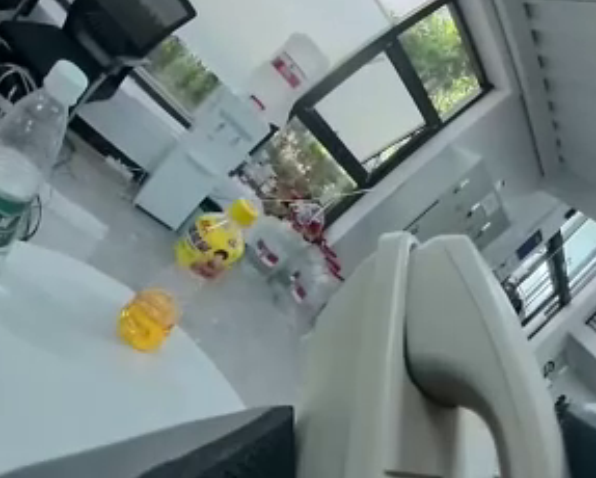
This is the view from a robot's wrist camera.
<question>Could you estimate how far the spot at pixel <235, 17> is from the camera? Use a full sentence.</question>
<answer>The distance from the camera to the spot at pixel <235, 17> is 2.1 meters.</answer>
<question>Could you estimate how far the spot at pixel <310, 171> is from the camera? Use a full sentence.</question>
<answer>The distance from the camera to the spot at pixel <310, 171> is 2.8 meters.</answer>
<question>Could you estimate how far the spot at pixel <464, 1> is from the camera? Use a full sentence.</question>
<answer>The distance from the camera to the spot at pixel <464, 1> is 2.0 meters.</answer>
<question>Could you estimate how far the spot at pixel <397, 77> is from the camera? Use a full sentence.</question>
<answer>The distance from the camera to the spot at pixel <397, 77> is 2.4 meters.</answer>
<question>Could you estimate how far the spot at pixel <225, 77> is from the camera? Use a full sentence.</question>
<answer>The distance from the camera to the spot at pixel <225, 77> is 2.3 meters.</answer>
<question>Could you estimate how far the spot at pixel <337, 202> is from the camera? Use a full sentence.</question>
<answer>The distance from the camera to the spot at pixel <337, 202> is 2.9 meters.</answer>
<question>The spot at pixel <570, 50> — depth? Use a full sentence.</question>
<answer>From the viewpoint of this photo, the spot at pixel <570, 50> is 1.6 meters away.</answer>
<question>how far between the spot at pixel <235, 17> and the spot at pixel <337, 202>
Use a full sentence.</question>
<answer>In the real scene, the spot at pixel <235, 17> and the spot at pixel <337, 202> are separated by 1.7 meters, point to point.</answer>
